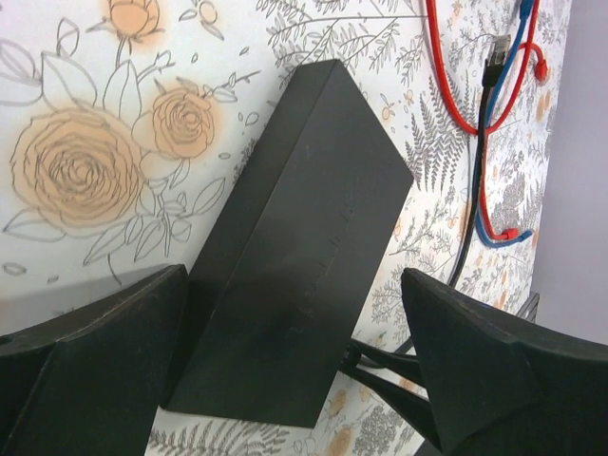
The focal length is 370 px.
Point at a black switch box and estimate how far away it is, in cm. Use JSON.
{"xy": [283, 273], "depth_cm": 15.9}
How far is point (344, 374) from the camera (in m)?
0.260
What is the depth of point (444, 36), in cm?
28.4
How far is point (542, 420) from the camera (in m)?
0.066
